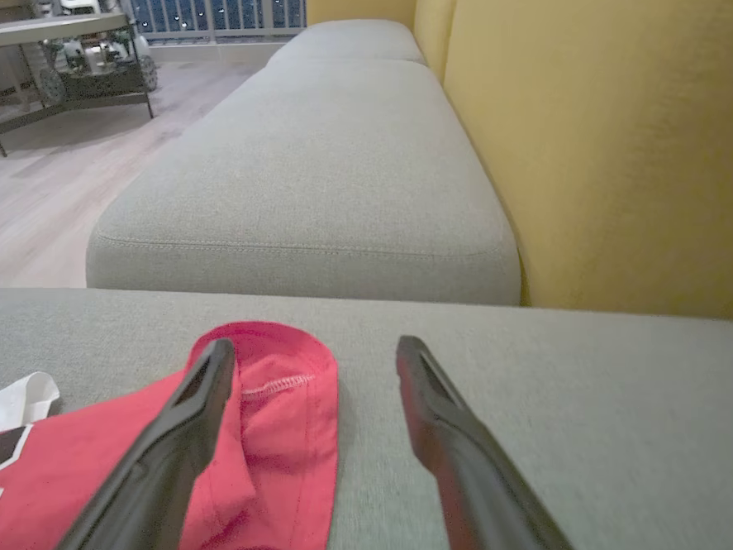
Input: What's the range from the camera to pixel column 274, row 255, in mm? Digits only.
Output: 471
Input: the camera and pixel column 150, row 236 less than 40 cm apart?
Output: no
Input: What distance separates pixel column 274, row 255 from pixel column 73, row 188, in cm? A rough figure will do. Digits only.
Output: 134
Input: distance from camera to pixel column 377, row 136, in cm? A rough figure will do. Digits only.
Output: 68
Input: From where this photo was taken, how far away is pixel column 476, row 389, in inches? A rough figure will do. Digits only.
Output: 10
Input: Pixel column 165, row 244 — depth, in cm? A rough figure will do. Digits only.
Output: 47
